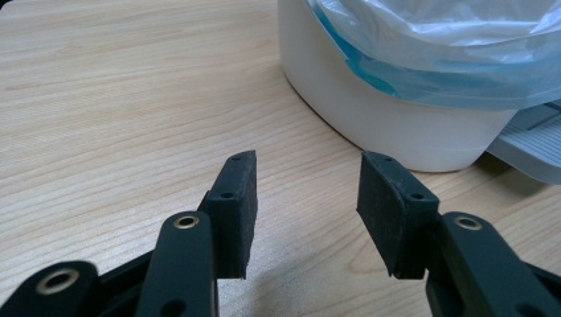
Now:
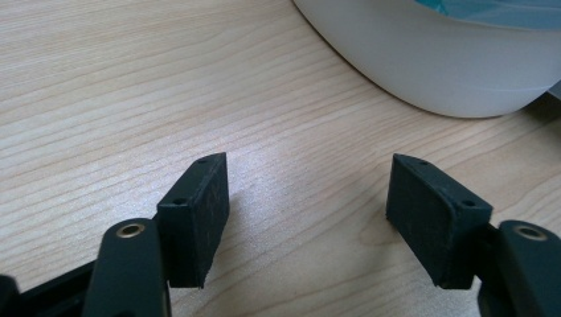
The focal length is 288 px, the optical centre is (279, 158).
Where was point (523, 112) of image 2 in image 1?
[476, 168]
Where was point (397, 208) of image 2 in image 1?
on the gripper
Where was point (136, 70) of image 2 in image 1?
[167, 137]
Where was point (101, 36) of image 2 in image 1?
[139, 111]
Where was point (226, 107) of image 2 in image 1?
hidden
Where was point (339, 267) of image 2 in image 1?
[334, 291]
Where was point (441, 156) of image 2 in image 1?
hidden
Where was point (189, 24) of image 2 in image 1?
[209, 102]
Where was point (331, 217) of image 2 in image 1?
[326, 250]
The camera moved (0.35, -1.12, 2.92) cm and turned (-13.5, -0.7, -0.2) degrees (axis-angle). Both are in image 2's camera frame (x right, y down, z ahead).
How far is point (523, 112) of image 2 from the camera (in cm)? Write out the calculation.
In image 1: (476, 168)
Lens distortion: small
With the camera's turn undone = (476, 168) rotated by (13.5, 0.7, 0.2) degrees = (485, 100)
Shift in x = 485 - 523 = -38 px
Pixels from centre = 485 - 279 = 206 px
Depth = (focal length × move right - pixels from centre × move ahead) / shift = (288 × 0.35 - 206 × 2.92) / (-38) = (100.8 - 601.52) / (-38) = -500.72 / (-38) = 13.2 cm
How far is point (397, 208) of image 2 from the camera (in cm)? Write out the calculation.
In image 1: it moves with the camera, so can't triangulate
Depth by eye ≈ 8.7 cm
